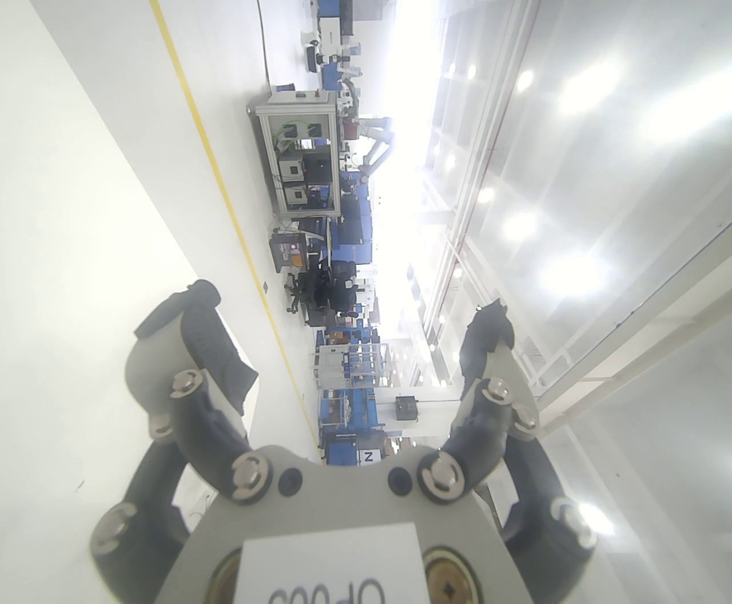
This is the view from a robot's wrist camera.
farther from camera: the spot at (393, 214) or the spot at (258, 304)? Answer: spot at (393, 214)
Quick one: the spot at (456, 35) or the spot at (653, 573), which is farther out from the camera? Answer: spot at (456, 35)
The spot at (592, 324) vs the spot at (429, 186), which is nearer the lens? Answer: spot at (592, 324)
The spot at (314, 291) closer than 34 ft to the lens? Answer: Yes.
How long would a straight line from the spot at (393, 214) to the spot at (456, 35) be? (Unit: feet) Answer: 10.2
